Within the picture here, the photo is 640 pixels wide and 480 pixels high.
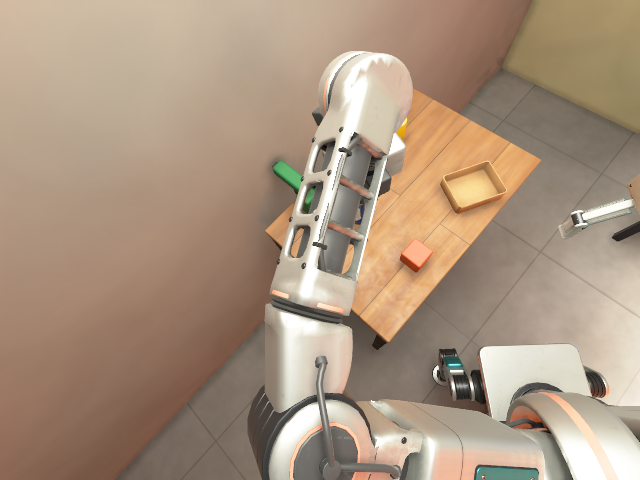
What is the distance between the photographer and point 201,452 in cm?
156.0

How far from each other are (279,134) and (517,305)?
1457 millimetres

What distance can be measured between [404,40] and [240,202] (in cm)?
72.2

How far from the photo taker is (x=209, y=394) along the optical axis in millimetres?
1647

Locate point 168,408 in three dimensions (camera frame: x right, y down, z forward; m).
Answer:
(-0.706, 0.786, 1.501)

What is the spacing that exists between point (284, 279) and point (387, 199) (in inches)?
28.81

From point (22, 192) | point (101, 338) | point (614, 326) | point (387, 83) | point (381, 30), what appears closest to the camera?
point (387, 83)

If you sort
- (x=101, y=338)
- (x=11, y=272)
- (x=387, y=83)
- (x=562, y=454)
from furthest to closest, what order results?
(x=101, y=338)
(x=11, y=272)
(x=562, y=454)
(x=387, y=83)

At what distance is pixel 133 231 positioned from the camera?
2.248ft

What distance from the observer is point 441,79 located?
4.765 feet

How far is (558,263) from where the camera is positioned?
1.645 m

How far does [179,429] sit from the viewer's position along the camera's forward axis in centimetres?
160.9

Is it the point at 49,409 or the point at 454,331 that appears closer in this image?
the point at 49,409

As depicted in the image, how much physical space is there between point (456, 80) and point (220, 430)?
209.4 cm

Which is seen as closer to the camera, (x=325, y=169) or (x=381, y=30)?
(x=325, y=169)

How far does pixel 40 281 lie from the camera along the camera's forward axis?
1.956ft

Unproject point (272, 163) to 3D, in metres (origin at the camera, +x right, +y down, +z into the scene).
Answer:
(-0.133, -0.214, 0.901)

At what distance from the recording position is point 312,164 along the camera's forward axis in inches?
12.74

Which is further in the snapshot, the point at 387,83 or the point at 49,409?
the point at 49,409

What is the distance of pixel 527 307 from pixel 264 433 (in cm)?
172.0

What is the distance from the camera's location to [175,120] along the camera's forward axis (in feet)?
1.950

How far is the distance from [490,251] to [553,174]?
60.2 cm

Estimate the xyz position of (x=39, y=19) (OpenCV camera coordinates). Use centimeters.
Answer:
(-33.1, -26.0, 38.0)
